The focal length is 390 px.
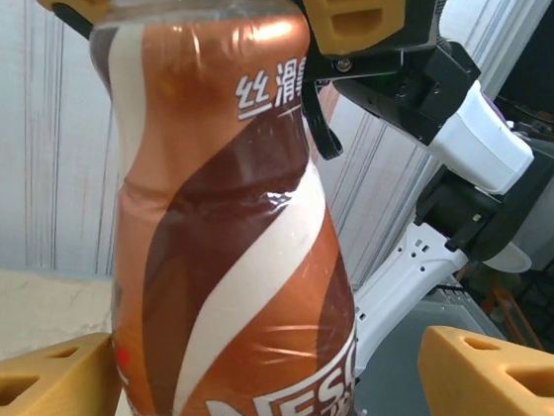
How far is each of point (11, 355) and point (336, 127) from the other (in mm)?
583

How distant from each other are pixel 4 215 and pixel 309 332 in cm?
73.2

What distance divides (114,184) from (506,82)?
28.46 inches

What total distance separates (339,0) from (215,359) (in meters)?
0.073

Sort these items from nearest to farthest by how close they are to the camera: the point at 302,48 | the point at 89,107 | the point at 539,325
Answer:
the point at 302,48
the point at 89,107
the point at 539,325

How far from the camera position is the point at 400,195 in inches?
29.66

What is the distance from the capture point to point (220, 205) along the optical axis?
6.1 cm

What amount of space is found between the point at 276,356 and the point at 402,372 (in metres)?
0.711

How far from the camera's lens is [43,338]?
52.9 cm

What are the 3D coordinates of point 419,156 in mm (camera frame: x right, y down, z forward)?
(262, -95, 715)

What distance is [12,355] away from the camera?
1.626 feet

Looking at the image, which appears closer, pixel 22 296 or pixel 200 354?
pixel 200 354

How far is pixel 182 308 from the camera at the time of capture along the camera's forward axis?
63 millimetres

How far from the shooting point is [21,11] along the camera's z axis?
0.493 m

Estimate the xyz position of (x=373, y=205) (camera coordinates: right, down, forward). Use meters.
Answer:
(0.186, -0.005, 0.754)

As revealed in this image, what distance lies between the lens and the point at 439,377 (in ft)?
0.278

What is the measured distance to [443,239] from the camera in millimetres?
416

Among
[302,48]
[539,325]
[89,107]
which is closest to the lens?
[302,48]

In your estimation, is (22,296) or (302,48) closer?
(302,48)

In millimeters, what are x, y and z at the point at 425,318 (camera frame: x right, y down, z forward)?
(323, 240, 848)

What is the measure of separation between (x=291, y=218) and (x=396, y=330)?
0.792m

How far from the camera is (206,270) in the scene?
6.2 centimetres

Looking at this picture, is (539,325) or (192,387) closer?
(192,387)
